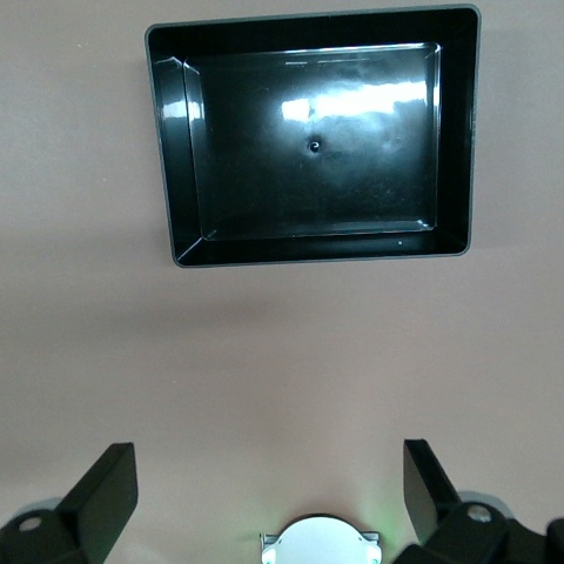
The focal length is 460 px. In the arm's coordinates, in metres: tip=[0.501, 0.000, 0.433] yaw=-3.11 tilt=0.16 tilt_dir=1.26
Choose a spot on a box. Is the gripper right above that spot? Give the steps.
Box: at (455, 141)
Spot straight below the gripper: (305, 249)
Gap right in the picture ≈ 0.167 m
Gap up in the picture ≈ 0.118 m
Picture right, in the arm's axes = (cos(yaw), sin(yaw)) = (cos(-3.11), sin(-3.11)) = (-1.000, -0.032)
Picture up, in the arm's axes = (-sin(yaw), cos(yaw)) = (0.032, -1.000)
Move = gap right · picture right + gap up · picture up = 0.167 · (-1.000, -0.032) + 0.118 · (0.032, -1.000) = (-0.163, -0.123) m
Goal = tip + move = (0.501, 0.000) + (-0.163, -0.123) = (0.338, -0.123) m
Length of the move = √((-0.163)² + (-0.123)²) = 0.204 m
Lined up (within 0.02 m)? 0.204 ≥ 0.02, so no
